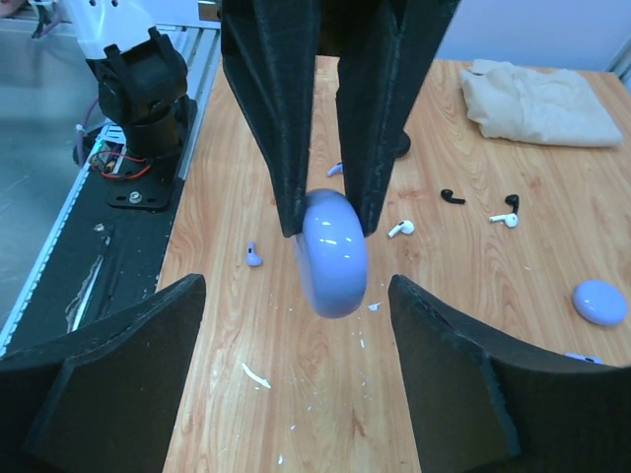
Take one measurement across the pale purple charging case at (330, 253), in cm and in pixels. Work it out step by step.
Actual span ≈ 4.5 cm
Endpoints: (319, 190), (342, 317)
Span in the image = √((342 − 319)² + (317 − 190)²) = 129 px
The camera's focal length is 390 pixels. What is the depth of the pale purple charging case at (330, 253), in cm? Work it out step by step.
Depth = focal length × actual span ÷ span in the image = 390 × 4.5 ÷ 129 = 13.6 cm
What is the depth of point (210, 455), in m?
0.313
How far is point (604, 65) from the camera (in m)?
0.709
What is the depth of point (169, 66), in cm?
39.2
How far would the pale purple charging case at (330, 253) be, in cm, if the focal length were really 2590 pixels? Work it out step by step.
Depth = focal length × actual span ÷ span in the image = 2590 × 4.5 ÷ 129 = 90.3 cm
